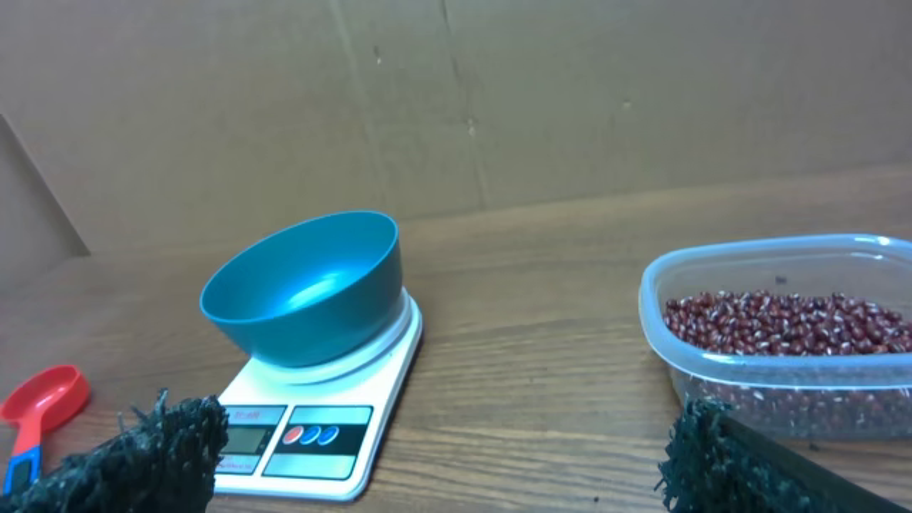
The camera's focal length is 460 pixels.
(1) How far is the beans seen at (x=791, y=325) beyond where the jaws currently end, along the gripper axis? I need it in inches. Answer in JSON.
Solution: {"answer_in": 6.4}
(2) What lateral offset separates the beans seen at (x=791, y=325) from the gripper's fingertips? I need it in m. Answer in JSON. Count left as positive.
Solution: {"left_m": -0.203}
